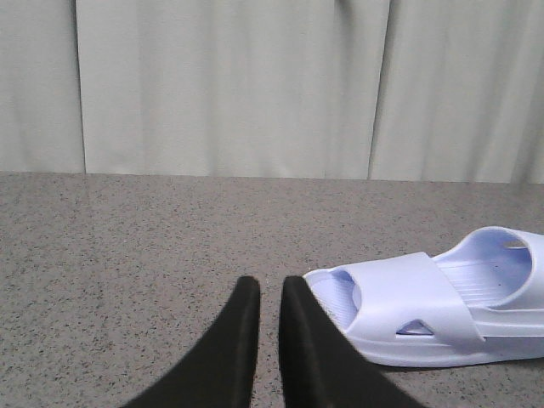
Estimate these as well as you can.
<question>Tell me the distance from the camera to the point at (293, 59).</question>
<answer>60.7 centimeters</answer>
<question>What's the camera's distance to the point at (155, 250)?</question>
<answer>45.4 centimeters</answer>
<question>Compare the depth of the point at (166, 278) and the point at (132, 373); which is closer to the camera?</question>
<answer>the point at (132, 373)</answer>
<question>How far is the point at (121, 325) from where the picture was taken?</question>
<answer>34.7 centimeters</answer>
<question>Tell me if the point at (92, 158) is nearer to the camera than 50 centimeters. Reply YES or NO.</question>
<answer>NO</answer>
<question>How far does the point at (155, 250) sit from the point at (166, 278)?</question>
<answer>5.4 centimeters</answer>
